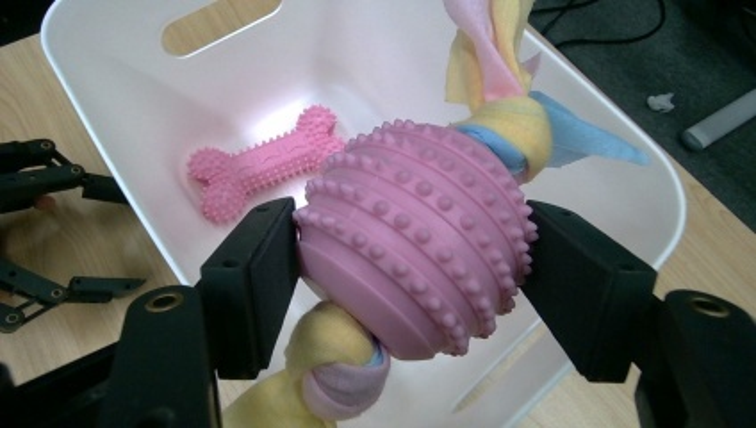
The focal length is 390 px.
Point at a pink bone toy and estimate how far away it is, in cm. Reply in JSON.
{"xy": [262, 164], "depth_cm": 28.0}
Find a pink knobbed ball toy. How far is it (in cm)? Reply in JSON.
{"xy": [414, 236], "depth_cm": 7.3}
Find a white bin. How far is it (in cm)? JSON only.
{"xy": [116, 98], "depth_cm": 21.2}
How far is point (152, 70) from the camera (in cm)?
23.4
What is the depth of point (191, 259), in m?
0.165
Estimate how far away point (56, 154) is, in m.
0.253
